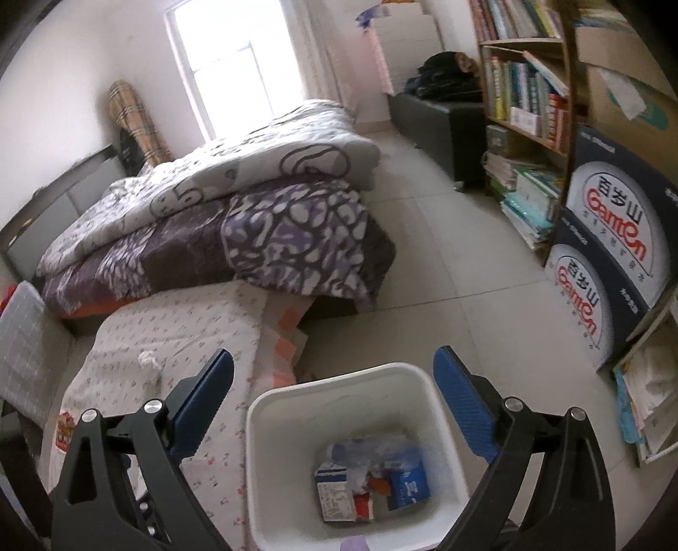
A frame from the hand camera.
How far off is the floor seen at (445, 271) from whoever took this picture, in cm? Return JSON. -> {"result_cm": 72.5}
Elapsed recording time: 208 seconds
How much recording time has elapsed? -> The elapsed recording time is 208 seconds.
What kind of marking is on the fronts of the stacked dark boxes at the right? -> They have a pale round emblem with red lettering across it.
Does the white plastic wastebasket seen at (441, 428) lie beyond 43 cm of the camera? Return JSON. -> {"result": false}
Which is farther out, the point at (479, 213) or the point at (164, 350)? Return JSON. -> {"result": "point at (479, 213)"}
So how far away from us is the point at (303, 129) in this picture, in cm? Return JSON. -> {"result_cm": 85.2}
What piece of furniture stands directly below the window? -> The bed
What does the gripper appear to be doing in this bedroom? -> It seems to be held open over a white bin, either dropping something in or reaching for what is inside.
